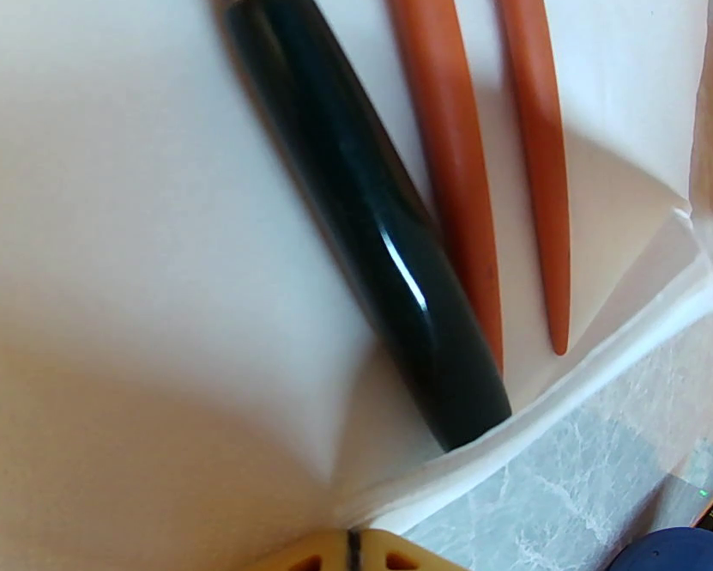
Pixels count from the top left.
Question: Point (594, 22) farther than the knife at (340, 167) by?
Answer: approximately 33 mm

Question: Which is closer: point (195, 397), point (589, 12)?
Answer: point (195, 397)

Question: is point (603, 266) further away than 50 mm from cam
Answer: yes

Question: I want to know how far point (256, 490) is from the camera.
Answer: approximately 78 mm

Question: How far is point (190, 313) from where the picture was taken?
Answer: approximately 65 mm

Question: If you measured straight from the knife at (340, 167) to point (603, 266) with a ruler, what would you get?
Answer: approximately 78 mm

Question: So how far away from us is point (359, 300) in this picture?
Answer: approximately 76 mm

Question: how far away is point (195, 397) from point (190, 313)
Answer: approximately 11 mm

